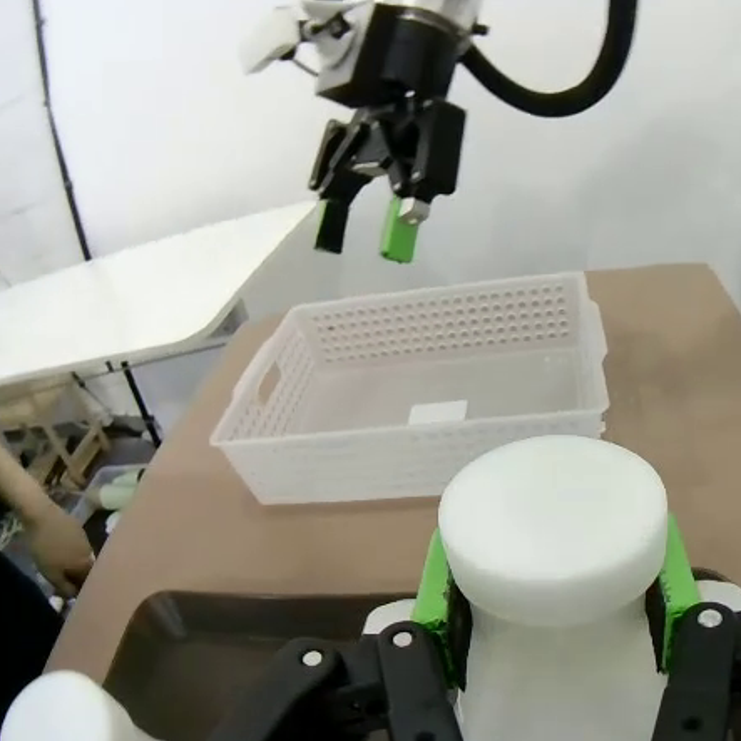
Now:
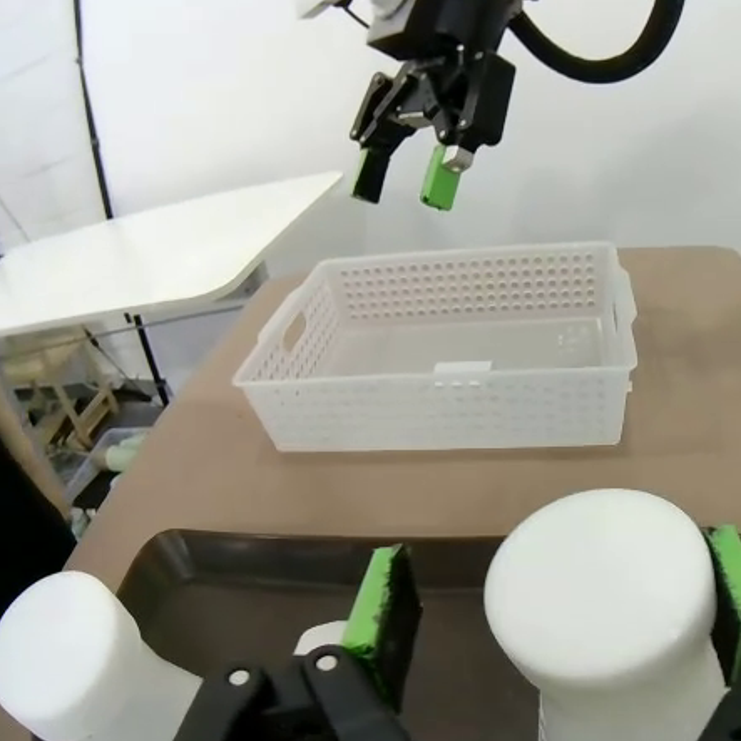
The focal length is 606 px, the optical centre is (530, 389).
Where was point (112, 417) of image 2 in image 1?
[104, 454]
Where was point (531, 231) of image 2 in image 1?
[508, 249]
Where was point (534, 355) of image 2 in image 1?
[510, 391]
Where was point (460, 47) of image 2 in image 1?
[410, 93]
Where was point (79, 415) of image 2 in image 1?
[71, 454]
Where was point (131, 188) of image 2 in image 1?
[108, 226]
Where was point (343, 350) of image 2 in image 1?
[321, 395]
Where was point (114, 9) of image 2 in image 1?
[80, 48]
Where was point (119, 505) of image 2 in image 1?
[111, 565]
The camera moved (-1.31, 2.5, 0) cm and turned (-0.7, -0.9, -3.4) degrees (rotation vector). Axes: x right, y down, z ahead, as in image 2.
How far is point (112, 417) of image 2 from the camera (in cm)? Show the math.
Match in image 1: (104, 454)
Lens distortion: too large to triangulate
Estimated depth ≈ 193.9 cm
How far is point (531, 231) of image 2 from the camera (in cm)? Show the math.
Match in image 1: (508, 249)
Lens distortion: small
Without the rotation = (508, 249) rotated by (0.7, 0.9, 3.4) degrees = (526, 240)
Disparity in y = 240 − 231 = 9 px, too small to triangulate
Estimated depth ≈ 142.7 cm
